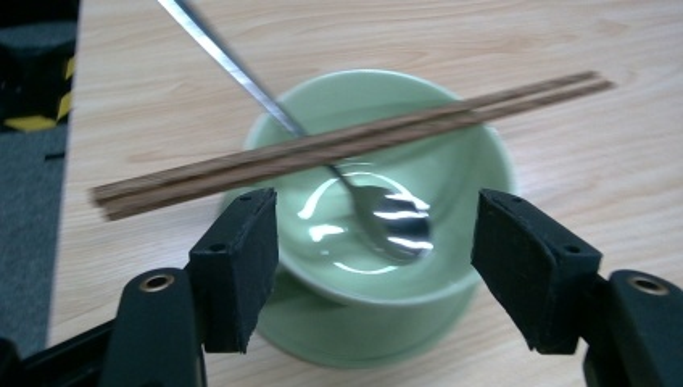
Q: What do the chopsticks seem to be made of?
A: The chopsticks seem to be made of wood.
Q: The spot at (637,282) vs the spot at (282,62): is the first one farther from the camera?
A: no
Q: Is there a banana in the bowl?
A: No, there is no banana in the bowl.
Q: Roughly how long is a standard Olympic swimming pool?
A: About 50 metres
Q: distance camera the spot at (606,128)
[m] Roughly is fine. Just the number.
A: 0.28
Q: how far past the spot at (413,83) is the spot at (45,74), depth-wise
[m] Roughly is fine. Just the number.
A: 0.84
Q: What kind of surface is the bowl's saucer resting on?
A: A light wood-grain tabletop
Q: Find the depth of the metal spoon at (379,212). [m] Roughly is fine. Just the number.
A: 0.18
